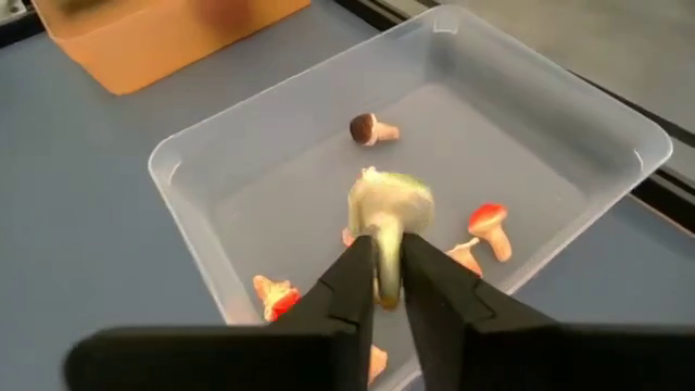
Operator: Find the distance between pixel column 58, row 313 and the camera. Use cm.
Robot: About 22.9 centimetres from the camera.
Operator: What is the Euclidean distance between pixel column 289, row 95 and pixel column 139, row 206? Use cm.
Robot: 14.6 centimetres
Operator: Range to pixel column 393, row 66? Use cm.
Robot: 28.5 centimetres, roughly.
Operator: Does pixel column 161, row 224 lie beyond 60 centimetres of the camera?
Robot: Nope.
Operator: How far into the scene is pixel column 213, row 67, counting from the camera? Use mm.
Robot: The camera is 350 millimetres from pixel column 213, row 67.
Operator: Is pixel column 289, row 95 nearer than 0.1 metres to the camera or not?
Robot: Nope.
